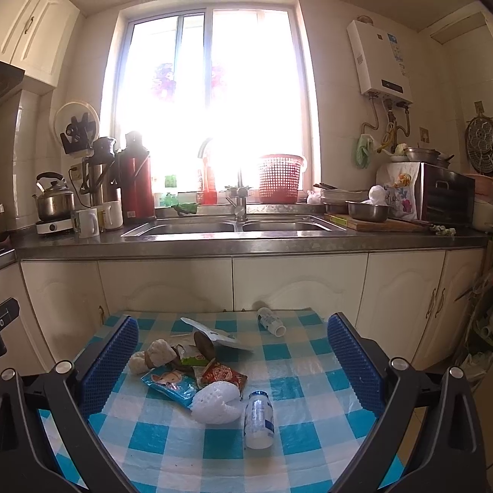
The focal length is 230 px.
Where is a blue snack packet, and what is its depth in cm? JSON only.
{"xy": [173, 384], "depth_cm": 35.8}
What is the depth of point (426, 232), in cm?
62.8
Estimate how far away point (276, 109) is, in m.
1.09
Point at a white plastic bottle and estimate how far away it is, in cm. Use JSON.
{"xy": [259, 411], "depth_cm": 27.3}
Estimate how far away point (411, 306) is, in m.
0.67
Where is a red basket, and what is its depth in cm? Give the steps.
Pixel: (280, 170)
Edges: (259, 178), (299, 179)
Size in pixels = √((299 − 259)² + (179 − 178)²) = 40 px
Real size ≈ 18.4 cm
Depth = focal length × real size ÷ size in pixels = 230 × 18.4 ÷ 40 = 105.8 cm
